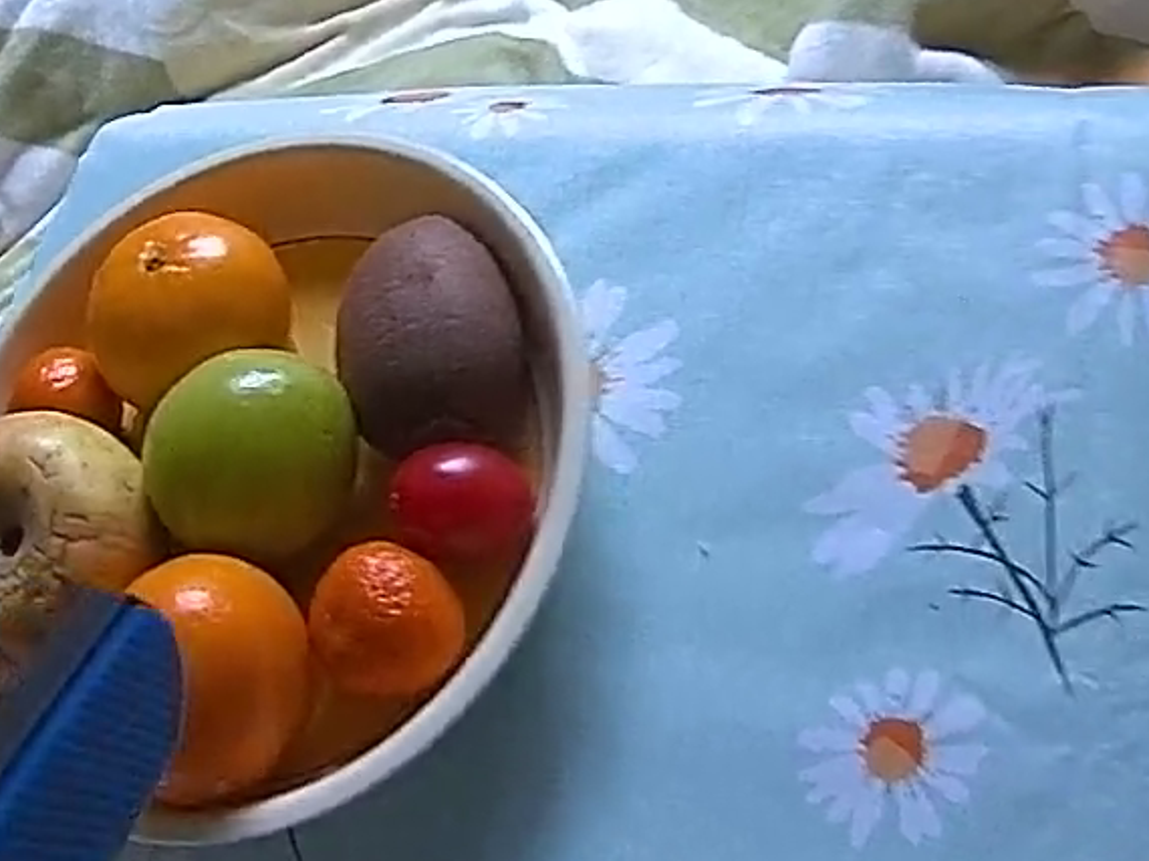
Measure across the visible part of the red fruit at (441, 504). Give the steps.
True size ~ 3.4 cm
Edge pixels: (388, 504), (535, 504)
Apparent size = 535 - 388 = 147 px
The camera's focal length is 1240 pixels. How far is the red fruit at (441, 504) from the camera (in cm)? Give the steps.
Depth = focal length * true size / apparent size = 1240 * 3.4 / 147 = 28.7 cm
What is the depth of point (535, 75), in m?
0.59
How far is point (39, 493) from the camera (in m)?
0.26
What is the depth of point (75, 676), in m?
0.09
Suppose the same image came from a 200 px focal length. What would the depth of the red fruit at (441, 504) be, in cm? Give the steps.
Depth = focal length * true size / apparent size = 200 * 3.4 / 147 = 4.6 cm
